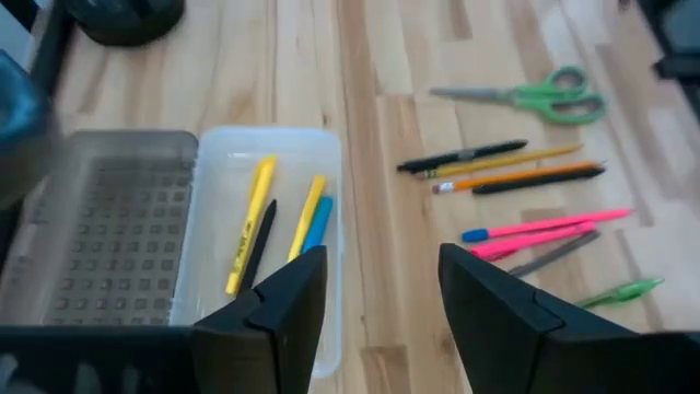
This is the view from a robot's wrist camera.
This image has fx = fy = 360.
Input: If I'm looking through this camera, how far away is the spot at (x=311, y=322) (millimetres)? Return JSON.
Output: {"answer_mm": 84}
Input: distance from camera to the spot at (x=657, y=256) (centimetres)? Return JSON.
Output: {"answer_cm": 34.0}
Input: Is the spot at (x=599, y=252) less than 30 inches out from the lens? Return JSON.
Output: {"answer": true}
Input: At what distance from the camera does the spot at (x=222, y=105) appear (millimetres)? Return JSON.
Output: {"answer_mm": 394}
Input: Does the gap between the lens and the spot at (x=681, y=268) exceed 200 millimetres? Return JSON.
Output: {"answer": true}
